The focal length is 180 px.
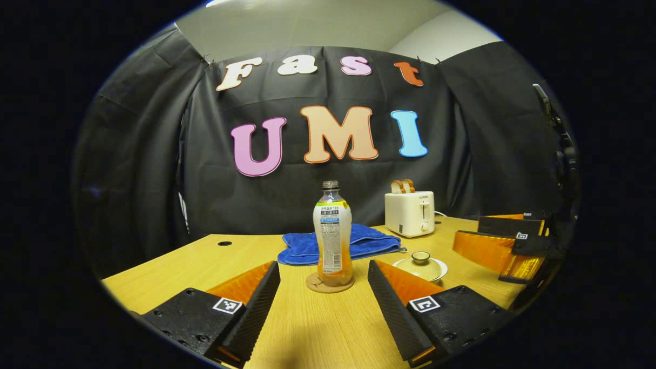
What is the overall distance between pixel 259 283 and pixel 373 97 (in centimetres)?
100.4

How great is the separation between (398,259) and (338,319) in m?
0.23

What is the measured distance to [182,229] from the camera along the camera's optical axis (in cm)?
52.1

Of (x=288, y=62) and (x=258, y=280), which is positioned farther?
(x=288, y=62)

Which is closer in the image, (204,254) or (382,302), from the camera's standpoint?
(382,302)

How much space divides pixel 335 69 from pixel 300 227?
97.5 cm

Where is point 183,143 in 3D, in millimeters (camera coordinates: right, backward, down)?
(-666, -569, -222)

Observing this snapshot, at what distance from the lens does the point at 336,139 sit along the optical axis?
74.9cm

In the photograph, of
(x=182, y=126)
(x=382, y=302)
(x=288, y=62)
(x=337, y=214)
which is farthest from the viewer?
(x=288, y=62)

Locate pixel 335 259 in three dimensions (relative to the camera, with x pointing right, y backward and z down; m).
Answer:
(0.012, -0.236, 0.127)

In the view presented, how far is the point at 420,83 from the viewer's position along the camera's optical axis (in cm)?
87.9

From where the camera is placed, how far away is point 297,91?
743 mm

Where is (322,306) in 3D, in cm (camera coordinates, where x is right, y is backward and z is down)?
(-0.7, -18.9, 19.7)

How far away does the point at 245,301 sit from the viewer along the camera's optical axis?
0.226 ft

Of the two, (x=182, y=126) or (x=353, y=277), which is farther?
(x=182, y=126)

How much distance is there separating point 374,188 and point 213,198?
2.380 ft

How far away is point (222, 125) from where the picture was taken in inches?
26.03

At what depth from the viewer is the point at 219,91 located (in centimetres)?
67.0

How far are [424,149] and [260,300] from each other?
101.3cm

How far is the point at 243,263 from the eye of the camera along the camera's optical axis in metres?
0.33

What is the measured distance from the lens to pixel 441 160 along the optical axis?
827 mm

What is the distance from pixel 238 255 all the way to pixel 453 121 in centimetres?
142.0

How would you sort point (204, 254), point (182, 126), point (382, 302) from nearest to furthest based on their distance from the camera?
point (382, 302), point (204, 254), point (182, 126)
